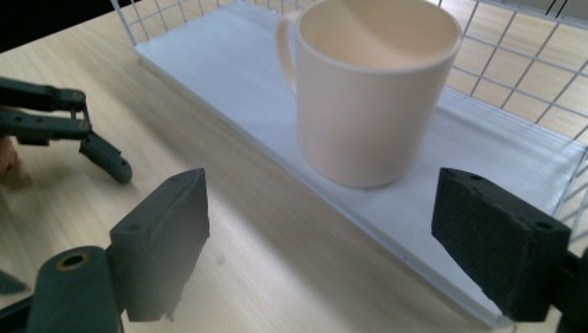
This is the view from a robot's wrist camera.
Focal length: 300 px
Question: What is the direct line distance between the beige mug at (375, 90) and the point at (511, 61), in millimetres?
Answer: 252 mm

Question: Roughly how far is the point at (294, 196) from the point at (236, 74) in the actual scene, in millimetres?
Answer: 147 mm

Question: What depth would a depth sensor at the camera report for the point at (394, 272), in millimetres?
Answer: 180 mm

